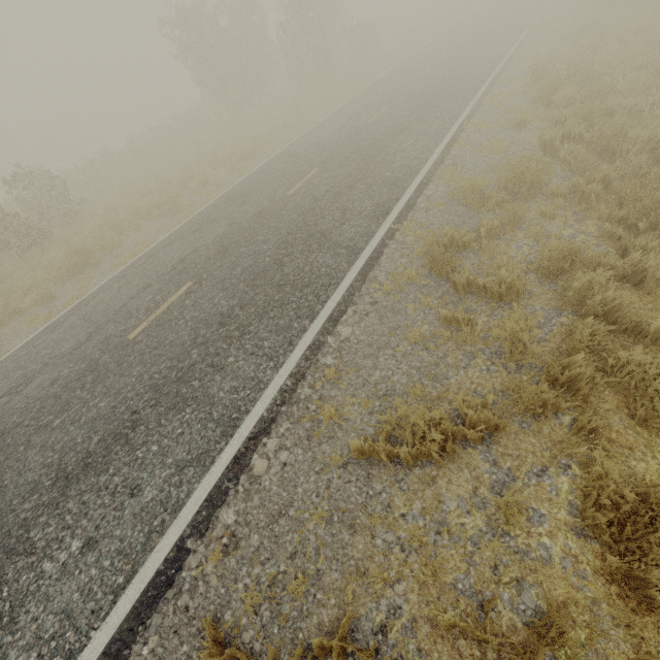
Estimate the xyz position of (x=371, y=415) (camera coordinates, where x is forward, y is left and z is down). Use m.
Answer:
(4.11, -0.52, 1.06)

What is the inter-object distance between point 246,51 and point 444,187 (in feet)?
76.5

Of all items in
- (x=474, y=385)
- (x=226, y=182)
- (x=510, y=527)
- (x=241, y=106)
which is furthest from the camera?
(x=241, y=106)

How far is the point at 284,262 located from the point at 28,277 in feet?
34.3

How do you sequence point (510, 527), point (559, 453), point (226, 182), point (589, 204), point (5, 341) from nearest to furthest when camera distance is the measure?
1. point (510, 527)
2. point (559, 453)
3. point (589, 204)
4. point (5, 341)
5. point (226, 182)

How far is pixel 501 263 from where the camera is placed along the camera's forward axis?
520 cm

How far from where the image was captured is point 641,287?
4.47 meters

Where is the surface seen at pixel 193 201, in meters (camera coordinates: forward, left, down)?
(12.63, 5.23, -4.91)

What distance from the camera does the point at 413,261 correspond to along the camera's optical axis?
6027mm

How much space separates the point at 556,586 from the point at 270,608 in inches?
95.3

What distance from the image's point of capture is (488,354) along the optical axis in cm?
426

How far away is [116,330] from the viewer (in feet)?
22.3

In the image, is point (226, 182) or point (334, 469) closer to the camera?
point (334, 469)

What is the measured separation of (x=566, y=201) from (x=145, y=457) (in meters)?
8.12

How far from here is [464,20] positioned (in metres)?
27.2

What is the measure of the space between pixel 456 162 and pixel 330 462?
8.29 metres

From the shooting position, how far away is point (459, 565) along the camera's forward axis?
2.85 metres

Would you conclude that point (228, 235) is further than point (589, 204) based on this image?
Yes

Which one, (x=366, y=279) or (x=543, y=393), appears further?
(x=366, y=279)

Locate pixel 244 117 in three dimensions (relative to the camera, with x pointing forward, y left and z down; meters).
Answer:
(22.28, 5.74, -14.38)

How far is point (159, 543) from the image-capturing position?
3539 millimetres
